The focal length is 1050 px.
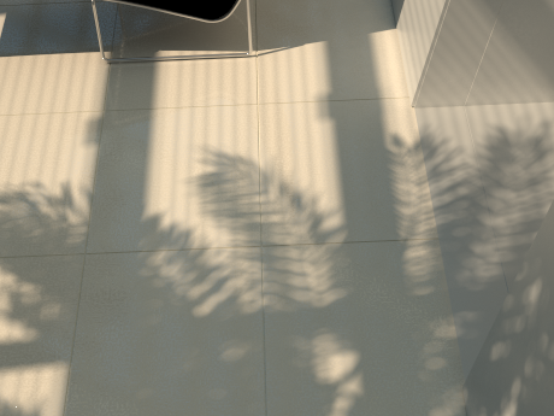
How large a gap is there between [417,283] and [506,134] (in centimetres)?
121

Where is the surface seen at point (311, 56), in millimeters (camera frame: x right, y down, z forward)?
(192, -820, 6170)

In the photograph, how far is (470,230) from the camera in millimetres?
4980

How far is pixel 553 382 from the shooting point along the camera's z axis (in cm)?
336

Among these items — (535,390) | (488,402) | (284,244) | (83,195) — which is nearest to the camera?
(535,390)

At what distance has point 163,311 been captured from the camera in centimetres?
464

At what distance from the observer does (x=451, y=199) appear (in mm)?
5163

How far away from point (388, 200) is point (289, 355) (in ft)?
3.64

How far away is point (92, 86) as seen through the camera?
6.02 metres

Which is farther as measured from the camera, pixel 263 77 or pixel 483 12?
pixel 263 77

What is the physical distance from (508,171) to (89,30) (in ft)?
8.65

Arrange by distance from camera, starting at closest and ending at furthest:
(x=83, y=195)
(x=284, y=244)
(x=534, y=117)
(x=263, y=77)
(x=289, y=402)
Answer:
(x=289, y=402)
(x=284, y=244)
(x=83, y=195)
(x=534, y=117)
(x=263, y=77)

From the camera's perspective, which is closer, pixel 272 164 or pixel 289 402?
pixel 289 402

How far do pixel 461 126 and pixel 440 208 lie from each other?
0.67 metres

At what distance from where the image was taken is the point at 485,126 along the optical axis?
5.61 meters

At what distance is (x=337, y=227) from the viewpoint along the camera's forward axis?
5.03 metres

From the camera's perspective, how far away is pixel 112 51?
6279 millimetres

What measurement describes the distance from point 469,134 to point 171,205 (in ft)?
5.16

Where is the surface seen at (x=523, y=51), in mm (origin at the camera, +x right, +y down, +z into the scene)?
(1237, -763, 5559)

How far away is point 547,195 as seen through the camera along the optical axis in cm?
516

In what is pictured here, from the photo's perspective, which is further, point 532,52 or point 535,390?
point 532,52

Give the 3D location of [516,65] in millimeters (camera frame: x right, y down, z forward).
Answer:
(1216, -700, 5612)

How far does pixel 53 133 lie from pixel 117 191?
62cm
